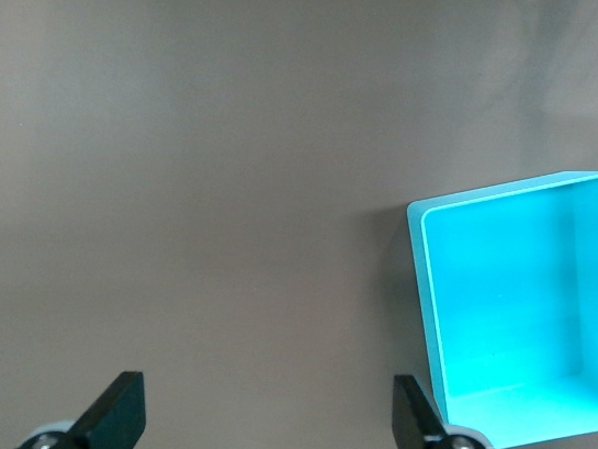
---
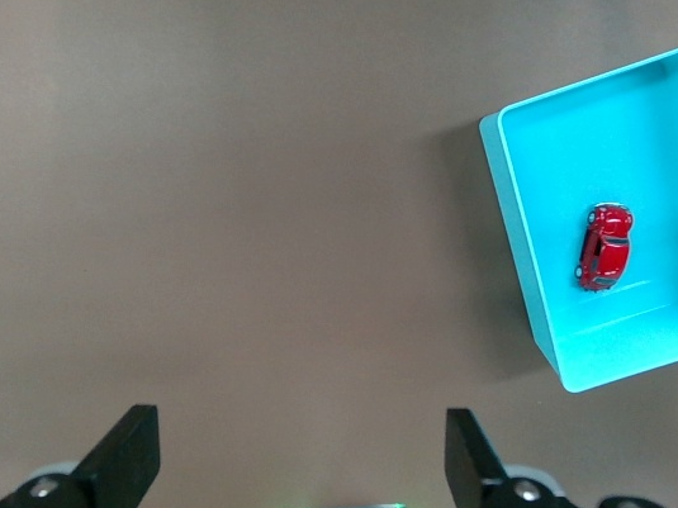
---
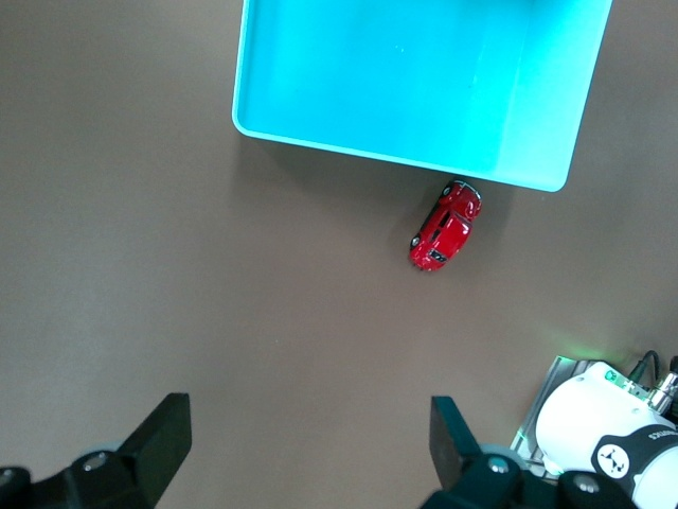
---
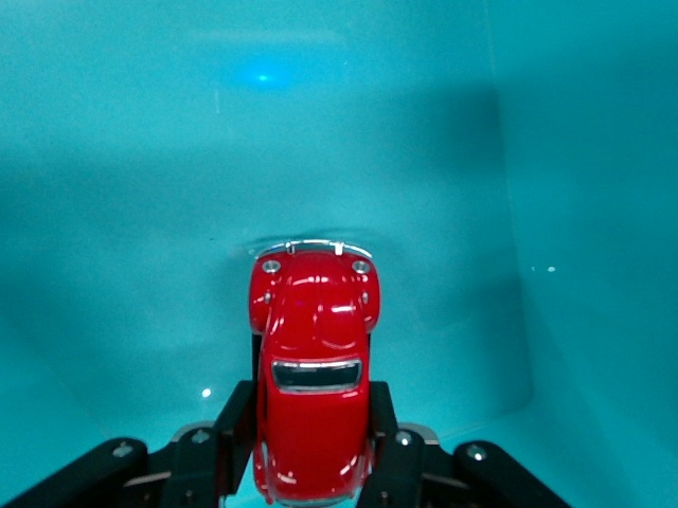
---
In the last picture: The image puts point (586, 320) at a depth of 0.164 m.
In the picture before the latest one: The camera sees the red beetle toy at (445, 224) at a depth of 0.443 m.
